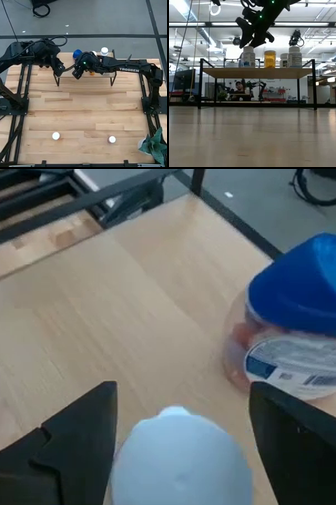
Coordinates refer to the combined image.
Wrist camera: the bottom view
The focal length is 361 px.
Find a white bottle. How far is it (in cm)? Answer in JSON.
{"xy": [178, 463], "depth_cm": 8.5}
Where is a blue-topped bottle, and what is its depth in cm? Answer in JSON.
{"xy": [334, 307], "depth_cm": 13.0}
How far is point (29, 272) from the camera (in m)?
0.23
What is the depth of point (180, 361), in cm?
20.9
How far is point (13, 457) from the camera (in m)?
0.06
